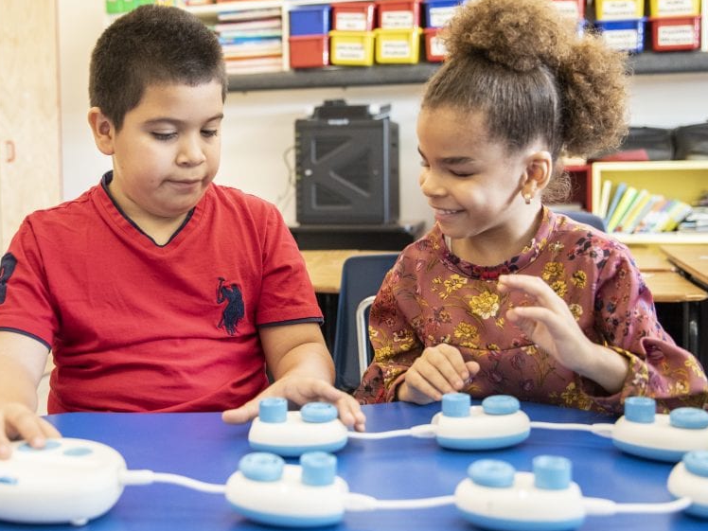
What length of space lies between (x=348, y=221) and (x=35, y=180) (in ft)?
5.21

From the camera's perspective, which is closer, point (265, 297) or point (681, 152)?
point (265, 297)

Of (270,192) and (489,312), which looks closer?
(489,312)

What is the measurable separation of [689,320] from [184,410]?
159cm

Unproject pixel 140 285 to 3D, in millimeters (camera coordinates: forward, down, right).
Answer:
(1367, 30, -322)

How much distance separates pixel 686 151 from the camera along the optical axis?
13.3ft

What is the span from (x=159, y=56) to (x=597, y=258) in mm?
704

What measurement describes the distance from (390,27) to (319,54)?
365 millimetres

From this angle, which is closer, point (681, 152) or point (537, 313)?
point (537, 313)

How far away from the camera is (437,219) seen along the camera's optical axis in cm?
126

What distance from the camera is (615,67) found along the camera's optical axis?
1359 millimetres

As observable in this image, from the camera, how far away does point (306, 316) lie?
1.44 m

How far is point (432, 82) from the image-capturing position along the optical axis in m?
1.33

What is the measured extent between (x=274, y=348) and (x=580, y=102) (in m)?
0.60

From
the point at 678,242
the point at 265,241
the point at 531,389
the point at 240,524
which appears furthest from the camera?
the point at 678,242

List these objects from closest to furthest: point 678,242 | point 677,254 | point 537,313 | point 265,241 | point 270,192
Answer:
1. point 537,313
2. point 265,241
3. point 677,254
4. point 678,242
5. point 270,192

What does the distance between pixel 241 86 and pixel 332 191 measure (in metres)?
0.81

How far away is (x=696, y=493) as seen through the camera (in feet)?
2.31

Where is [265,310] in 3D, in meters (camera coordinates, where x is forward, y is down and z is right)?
(1.44, 0.07, -0.14)

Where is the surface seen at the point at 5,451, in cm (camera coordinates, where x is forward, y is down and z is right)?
(75, 15, -29)

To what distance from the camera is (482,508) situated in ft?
2.23

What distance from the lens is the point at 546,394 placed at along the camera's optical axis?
1.24 metres

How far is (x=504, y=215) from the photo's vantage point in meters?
1.29
